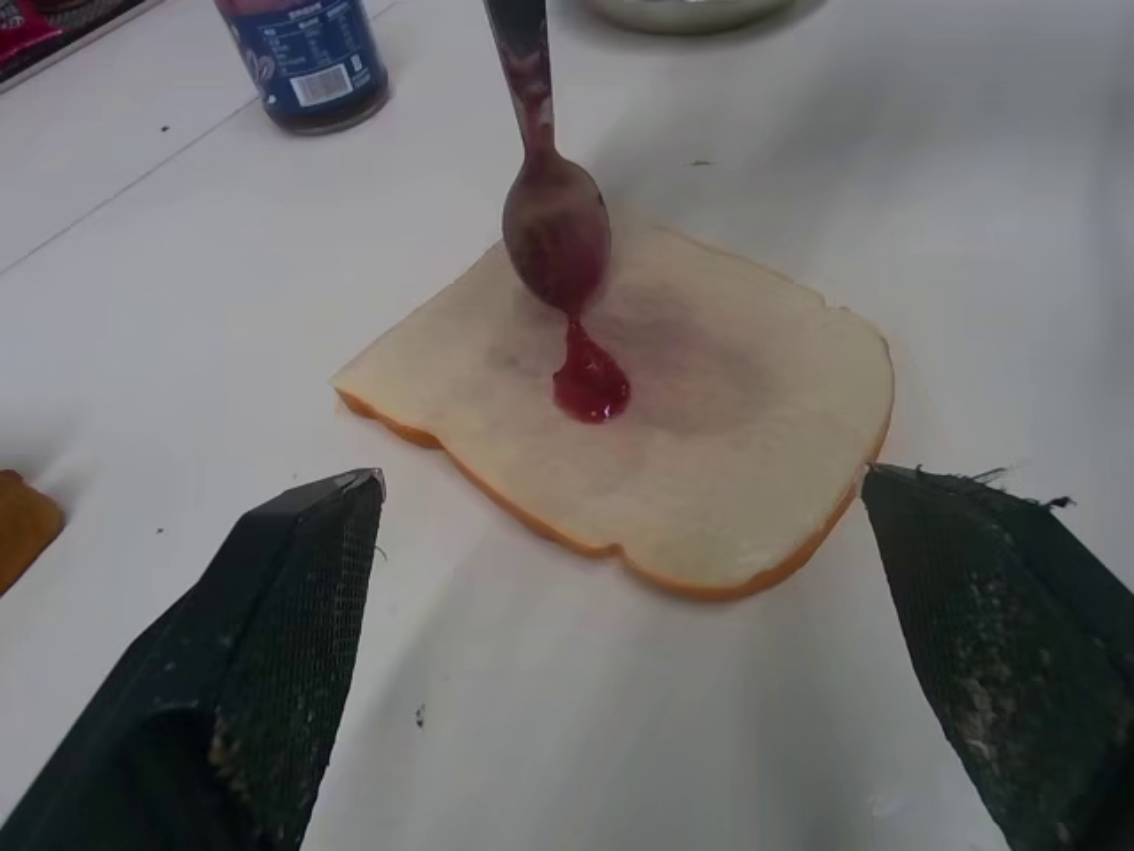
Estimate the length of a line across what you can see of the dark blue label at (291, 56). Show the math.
Real size ≈ 5.2 cm
Endpoints: (250, 71), (368, 29)
Size in pixels = √((368 − 250)² + (71 − 29)²) = 125 px
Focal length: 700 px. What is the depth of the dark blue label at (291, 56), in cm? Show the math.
Depth = focal length × real size ÷ size in pixels = 700 × 5.2 ÷ 125 = 29.1 cm
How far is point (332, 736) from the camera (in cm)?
8.1
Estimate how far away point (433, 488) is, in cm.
18.5
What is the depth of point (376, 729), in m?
0.148
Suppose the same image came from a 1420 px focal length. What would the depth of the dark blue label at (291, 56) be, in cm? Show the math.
Depth = focal length × real size ÷ size in pixels = 1420 × 5.2 ÷ 125 = 59.1 cm
